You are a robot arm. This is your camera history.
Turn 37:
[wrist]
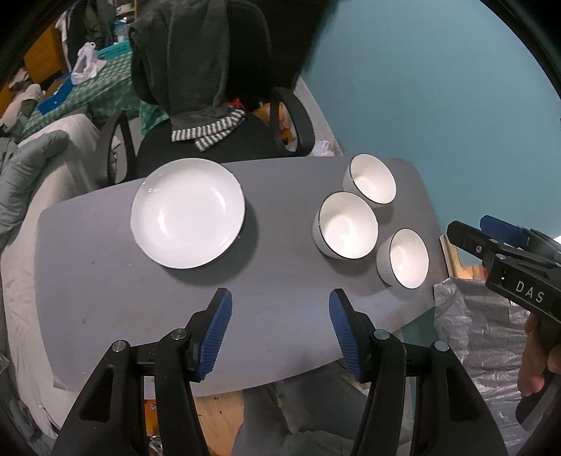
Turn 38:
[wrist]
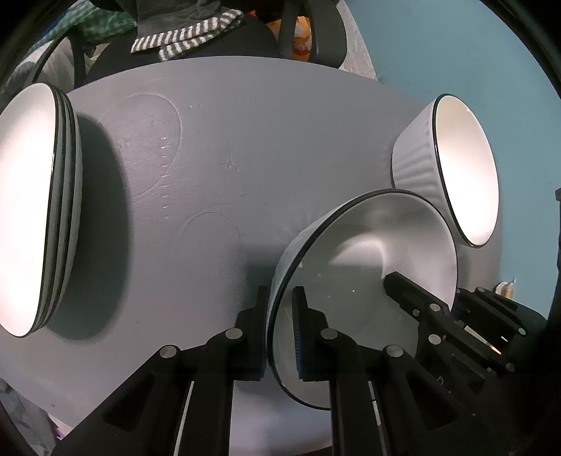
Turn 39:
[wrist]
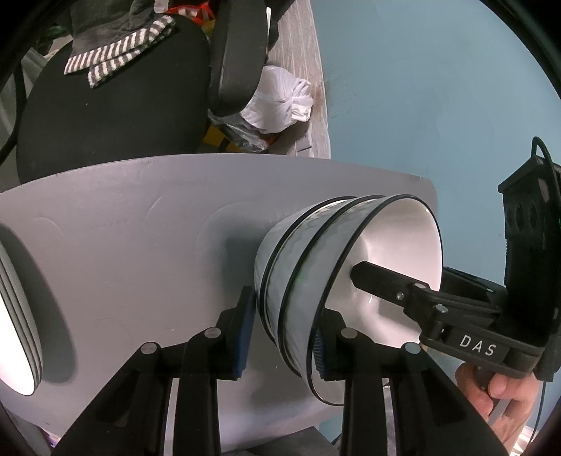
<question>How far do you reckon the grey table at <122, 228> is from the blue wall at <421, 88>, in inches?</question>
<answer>17.2 in.</answer>
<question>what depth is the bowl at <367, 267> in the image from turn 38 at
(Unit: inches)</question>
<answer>5.5 in.</answer>
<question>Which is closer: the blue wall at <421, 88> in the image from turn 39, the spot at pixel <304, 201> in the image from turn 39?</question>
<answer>The spot at pixel <304, 201> in the image from turn 39.</answer>
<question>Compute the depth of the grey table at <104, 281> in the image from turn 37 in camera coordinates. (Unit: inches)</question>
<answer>10.4 in.</answer>
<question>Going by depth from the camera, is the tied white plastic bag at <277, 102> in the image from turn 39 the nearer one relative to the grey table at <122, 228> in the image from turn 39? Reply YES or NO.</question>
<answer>NO.</answer>
